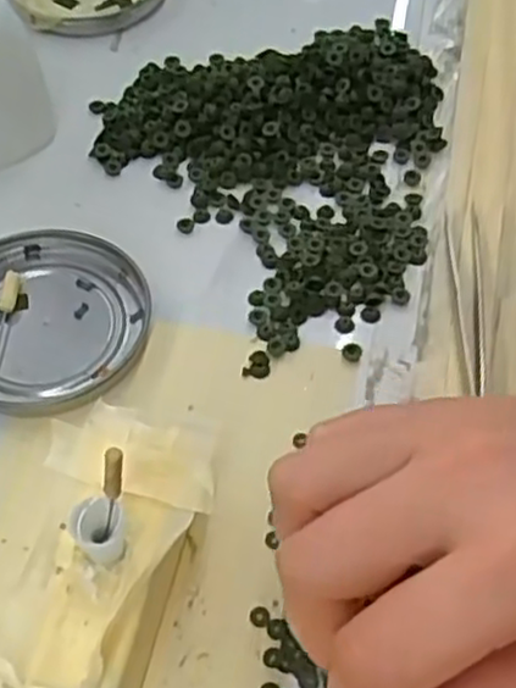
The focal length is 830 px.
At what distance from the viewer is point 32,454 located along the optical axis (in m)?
0.28

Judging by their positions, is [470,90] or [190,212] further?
[470,90]

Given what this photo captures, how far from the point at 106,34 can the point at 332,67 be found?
12.1 centimetres

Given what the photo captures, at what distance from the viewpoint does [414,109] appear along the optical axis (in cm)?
37.0

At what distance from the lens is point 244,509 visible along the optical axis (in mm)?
265

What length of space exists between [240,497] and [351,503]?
7.7 cm

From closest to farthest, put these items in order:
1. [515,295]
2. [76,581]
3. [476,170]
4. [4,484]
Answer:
[76,581] < [4,484] < [515,295] < [476,170]

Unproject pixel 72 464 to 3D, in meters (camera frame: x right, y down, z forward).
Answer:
(-0.054, 0.035, 0.236)

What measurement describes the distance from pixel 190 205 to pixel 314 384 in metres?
0.10

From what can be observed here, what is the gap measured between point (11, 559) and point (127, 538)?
0.05 metres

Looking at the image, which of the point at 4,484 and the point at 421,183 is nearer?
the point at 4,484

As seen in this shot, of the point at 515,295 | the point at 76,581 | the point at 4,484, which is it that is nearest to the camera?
the point at 76,581

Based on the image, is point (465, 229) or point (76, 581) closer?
point (76, 581)

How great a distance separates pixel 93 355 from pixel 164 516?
8.9 cm

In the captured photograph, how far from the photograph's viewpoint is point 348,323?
1.013 feet

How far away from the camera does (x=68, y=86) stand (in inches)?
15.16

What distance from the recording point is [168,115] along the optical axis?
0.36 metres

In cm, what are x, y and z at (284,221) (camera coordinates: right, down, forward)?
(1.0, -4.9, 33.7)

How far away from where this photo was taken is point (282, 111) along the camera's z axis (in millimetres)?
360

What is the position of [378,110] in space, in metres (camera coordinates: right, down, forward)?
(0.052, -0.101, 0.367)

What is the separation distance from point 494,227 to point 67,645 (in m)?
0.22

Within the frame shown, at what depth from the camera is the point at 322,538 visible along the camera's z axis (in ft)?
0.64

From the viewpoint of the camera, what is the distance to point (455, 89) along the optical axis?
0.38 meters
